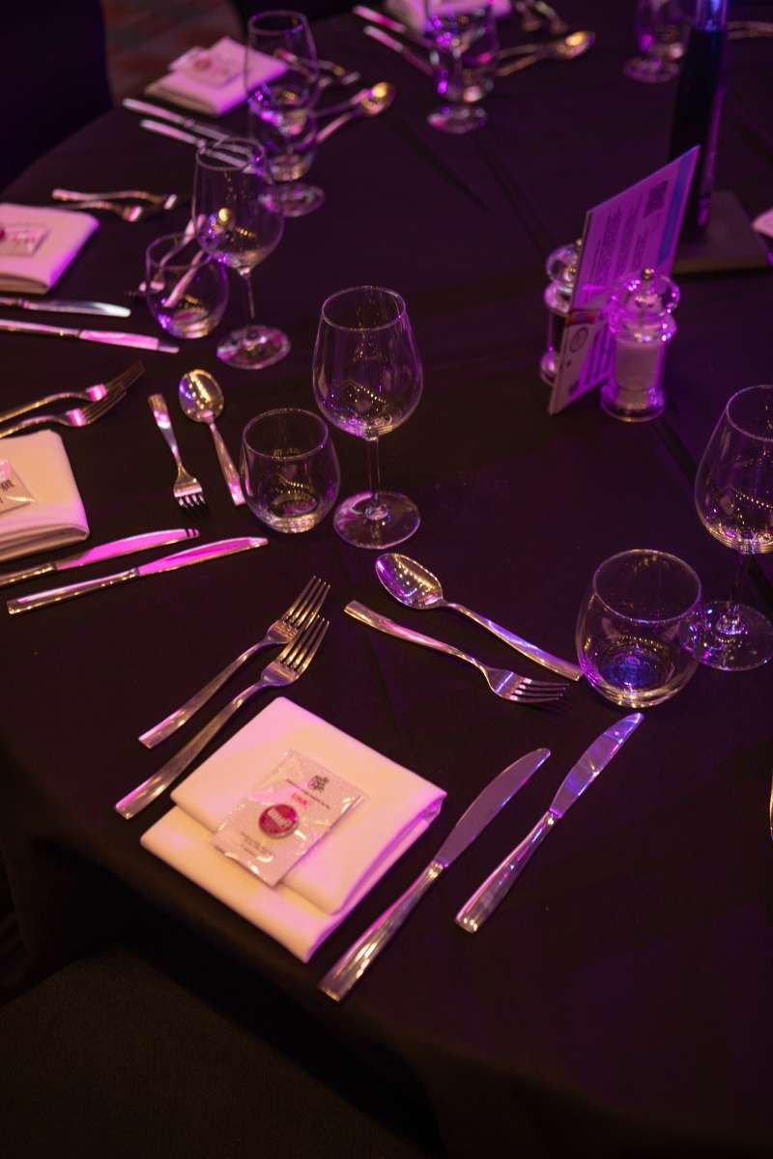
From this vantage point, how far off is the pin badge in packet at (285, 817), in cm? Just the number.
100.2

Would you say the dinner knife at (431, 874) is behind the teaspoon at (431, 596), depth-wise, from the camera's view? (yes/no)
no

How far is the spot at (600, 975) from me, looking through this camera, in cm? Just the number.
94.5

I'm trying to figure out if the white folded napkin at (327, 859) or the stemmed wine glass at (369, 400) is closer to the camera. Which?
white folded napkin

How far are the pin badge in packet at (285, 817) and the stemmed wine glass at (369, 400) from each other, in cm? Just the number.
29.4

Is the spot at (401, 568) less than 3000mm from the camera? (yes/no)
yes

